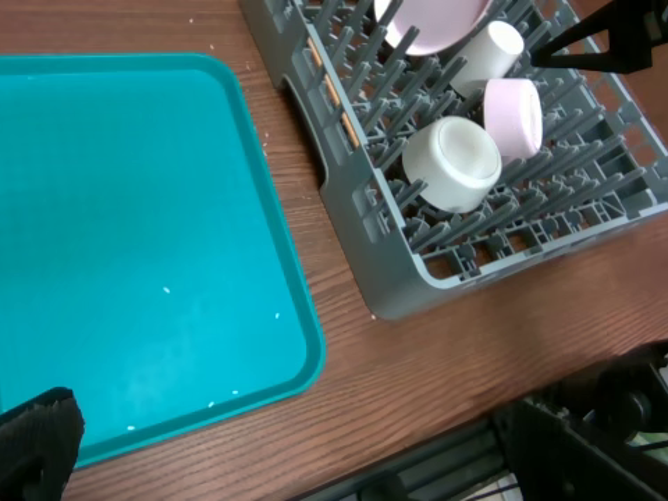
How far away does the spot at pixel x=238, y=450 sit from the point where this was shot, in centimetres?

40.5 cm

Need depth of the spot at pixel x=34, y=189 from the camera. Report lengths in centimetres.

41.3 cm

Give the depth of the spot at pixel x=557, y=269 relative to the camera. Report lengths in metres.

0.657 m

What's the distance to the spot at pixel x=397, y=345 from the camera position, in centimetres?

51.1 cm

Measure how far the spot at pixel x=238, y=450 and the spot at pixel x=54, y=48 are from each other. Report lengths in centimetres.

47.3 cm

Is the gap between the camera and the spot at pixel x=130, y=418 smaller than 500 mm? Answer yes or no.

Yes

